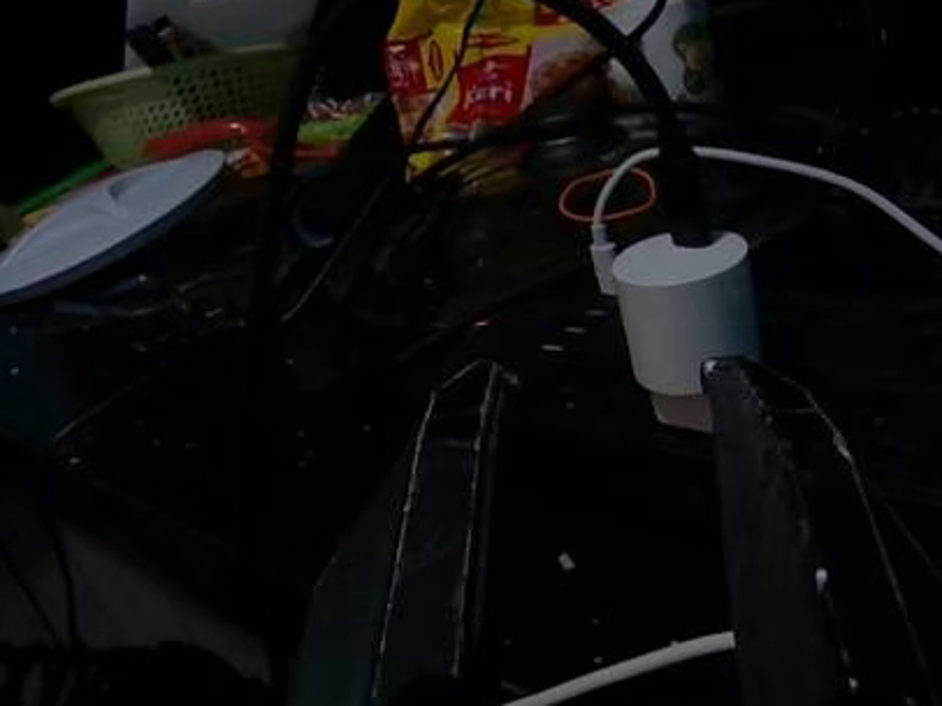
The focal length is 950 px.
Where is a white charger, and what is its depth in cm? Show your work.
Location: (685, 319)
Endpoints: (628, 339), (755, 324)
Size in the image = sqrt((755 - 628)^2 + (339 - 324)^2) = 128 px
Real size: about 3.0 cm
Distance from the camera = focal length * real size / size in the image = 950 * 3.0 / 128 = 22.3 cm
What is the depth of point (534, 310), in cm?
34.4
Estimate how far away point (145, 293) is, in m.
0.57
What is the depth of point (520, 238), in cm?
43.9
